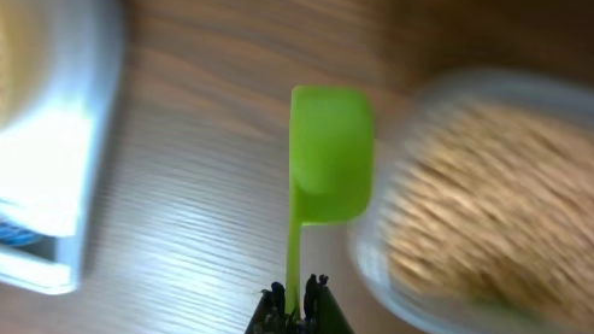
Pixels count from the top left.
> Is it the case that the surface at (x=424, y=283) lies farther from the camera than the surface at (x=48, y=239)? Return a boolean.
False
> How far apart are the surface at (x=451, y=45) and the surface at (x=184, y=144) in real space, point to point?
About 0.165 meters.
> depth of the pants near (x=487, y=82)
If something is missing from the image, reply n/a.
n/a
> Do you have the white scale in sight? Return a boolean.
True
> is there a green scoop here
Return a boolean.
True
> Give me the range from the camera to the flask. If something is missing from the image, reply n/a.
n/a
